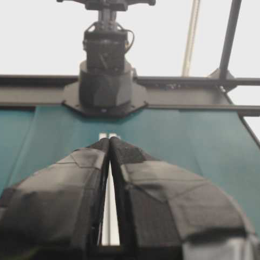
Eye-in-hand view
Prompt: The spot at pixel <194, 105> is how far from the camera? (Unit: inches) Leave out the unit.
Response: 32.8

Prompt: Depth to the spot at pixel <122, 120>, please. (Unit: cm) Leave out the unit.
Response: 75.9

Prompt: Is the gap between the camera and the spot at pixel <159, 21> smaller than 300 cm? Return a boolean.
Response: True

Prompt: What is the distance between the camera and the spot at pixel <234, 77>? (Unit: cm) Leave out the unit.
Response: 98.6

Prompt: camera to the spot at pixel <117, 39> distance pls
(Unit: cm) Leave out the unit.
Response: 67.4

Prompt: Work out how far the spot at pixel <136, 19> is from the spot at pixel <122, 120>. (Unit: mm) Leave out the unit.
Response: 746

